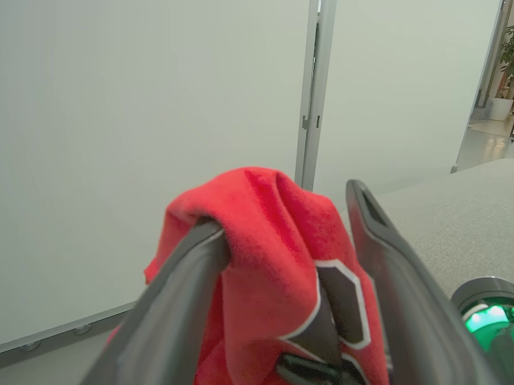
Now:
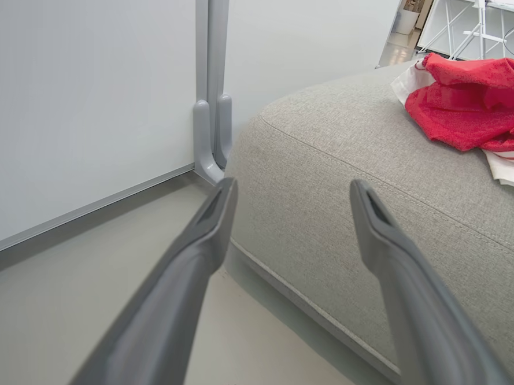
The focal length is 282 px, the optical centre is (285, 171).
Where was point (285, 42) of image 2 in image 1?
[362, 158]
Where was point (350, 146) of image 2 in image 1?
hidden
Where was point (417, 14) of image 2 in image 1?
[511, 101]
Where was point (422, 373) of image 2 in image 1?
on the gripper
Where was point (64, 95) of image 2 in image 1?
hidden
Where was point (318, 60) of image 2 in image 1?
[392, 167]
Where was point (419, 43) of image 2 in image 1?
out of view
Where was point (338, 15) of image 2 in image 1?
[408, 132]
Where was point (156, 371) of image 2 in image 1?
on the gripper
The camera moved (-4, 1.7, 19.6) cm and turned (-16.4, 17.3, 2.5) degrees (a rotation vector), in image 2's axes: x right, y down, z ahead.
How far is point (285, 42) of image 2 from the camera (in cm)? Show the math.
In image 1: (362, 158)
Lens distortion: small
Corrected for the turn = (362, 158) rotated by (16.4, -17.3, -2.5) degrees = (274, 73)
Disparity in y = 73 − 42 = 31 px
Pixels from centre = 73 − 171 = -98 px
Depth = (focal length × move down − pixels from centre × move ahead) / disparity = (282 × 1.7 − (-98) × 19.6) / 31 = (479.4 − (-1920.8)) / 31 = 2400.2 / 31 = 77.4 cm
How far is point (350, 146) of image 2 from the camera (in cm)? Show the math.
In image 1: hidden, so can't triangulate
Depth ≈ 34.5 cm
